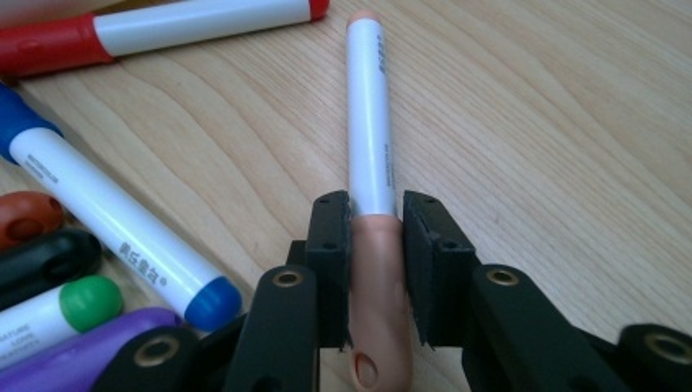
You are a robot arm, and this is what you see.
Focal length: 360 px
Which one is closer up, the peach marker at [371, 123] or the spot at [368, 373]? The spot at [368, 373]
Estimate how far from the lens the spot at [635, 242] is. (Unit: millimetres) ~114 mm
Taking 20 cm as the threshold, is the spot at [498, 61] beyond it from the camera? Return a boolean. False
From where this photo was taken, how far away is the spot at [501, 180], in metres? ~0.123 m
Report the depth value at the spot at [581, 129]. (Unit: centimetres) ~13.2 cm
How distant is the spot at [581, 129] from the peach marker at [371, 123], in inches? ~3.4 in
